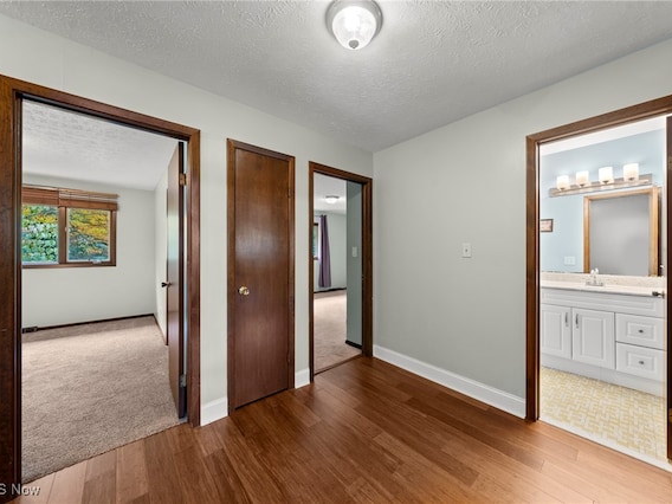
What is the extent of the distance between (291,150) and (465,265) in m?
1.85

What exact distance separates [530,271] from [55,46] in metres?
3.19

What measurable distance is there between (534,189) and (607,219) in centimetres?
160

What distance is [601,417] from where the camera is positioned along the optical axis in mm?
1963

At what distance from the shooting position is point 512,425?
1.91 metres

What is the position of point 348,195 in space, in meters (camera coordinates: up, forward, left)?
(0.72, 3.54, -0.17)

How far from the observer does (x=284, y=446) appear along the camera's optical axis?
180cm

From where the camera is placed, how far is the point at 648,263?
249 centimetres

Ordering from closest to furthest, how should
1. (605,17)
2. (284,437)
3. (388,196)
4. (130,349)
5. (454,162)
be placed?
(605,17), (284,437), (454,162), (388,196), (130,349)

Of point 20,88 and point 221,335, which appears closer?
point 20,88

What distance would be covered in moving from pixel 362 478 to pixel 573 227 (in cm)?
327

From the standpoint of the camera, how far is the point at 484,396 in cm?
222

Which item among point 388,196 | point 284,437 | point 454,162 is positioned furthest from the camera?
point 388,196

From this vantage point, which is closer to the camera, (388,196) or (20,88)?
(20,88)

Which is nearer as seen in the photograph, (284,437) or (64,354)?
(284,437)

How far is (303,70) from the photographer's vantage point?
179 centimetres

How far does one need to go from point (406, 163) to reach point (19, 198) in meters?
2.80

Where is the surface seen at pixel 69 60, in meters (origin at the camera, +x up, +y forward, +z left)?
(1.05, 1.62, 1.45)

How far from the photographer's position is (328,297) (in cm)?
748

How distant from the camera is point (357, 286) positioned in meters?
3.53

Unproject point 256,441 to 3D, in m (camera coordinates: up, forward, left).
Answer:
(-1.24, 1.86, 0.51)

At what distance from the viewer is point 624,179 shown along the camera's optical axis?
8.60 ft

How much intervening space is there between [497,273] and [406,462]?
148cm
